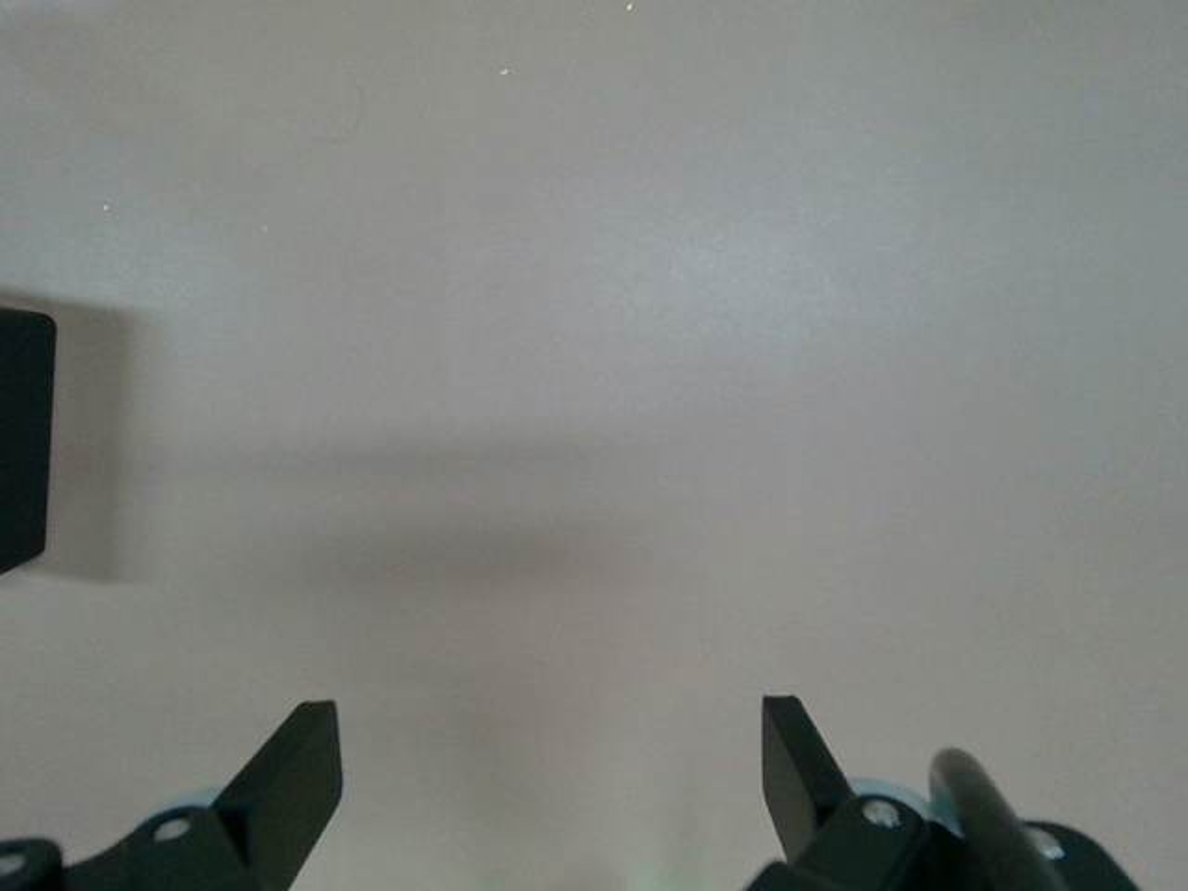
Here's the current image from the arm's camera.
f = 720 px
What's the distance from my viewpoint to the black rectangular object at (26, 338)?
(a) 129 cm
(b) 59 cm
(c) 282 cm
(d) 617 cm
(b)
